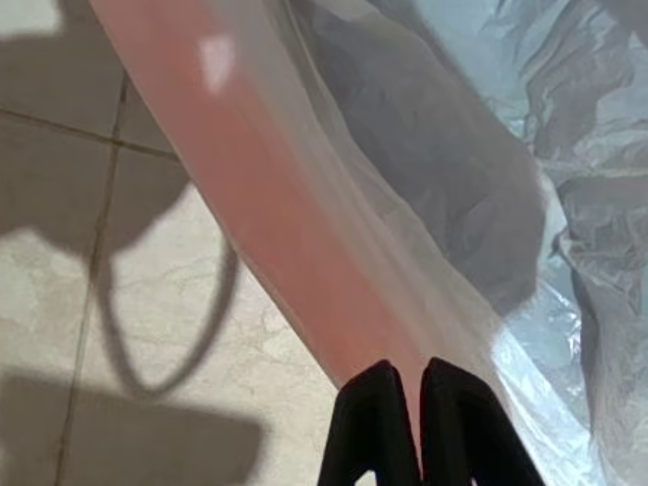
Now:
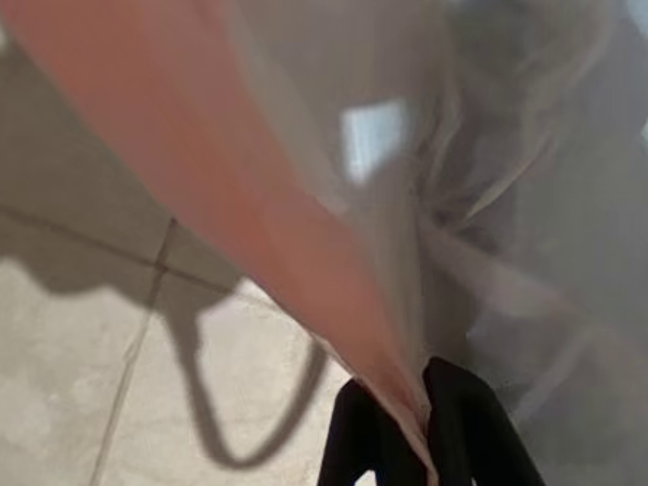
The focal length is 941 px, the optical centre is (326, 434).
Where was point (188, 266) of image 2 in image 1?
[139, 140]
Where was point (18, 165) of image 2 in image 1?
out of view
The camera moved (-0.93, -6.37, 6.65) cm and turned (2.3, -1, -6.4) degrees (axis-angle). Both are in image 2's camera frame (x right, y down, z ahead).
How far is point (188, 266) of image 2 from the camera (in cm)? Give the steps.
In image 1: (139, 140)
Lens distortion: small
With the camera's turn undone = (139, 140) rotated by (-2.3, 1, 6.4) degrees = (189, 164)
Disparity in y = 164 - 266 = -102 px
Pixels from centre = 164 - 434 = -270 px
Depth = (focal length * move down - pixels from centre * move ahead) / disparity = (941 * (-6.37) - (-270) * 6.65) / (-102) = (-5994.17 - (-1795.5)) / (-102) = -4198.67 / (-102) = 41.2 cm
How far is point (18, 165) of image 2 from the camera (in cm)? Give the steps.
In image 1: out of view, so can't triangulate
Depth: about 38.4 cm
